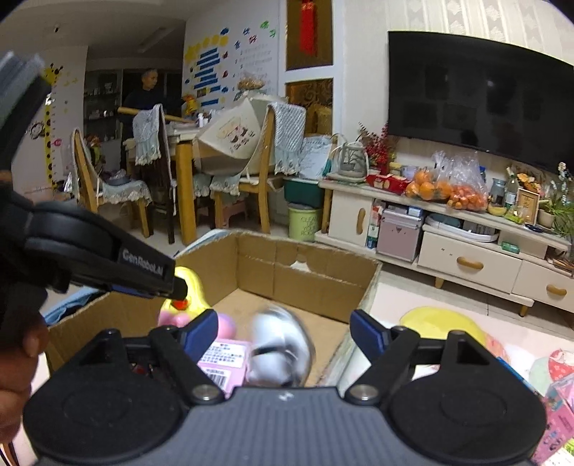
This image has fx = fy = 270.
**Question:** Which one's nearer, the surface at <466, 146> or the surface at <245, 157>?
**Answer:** the surface at <466, 146>

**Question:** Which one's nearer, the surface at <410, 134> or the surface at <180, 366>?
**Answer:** the surface at <180, 366>

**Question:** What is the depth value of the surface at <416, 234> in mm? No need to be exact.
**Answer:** 1187 millimeters

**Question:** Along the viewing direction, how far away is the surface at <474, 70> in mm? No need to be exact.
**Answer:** 893 millimeters

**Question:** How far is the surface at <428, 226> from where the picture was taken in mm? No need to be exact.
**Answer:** 1169 millimeters

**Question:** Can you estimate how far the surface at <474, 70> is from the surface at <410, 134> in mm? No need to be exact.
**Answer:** 572 millimeters

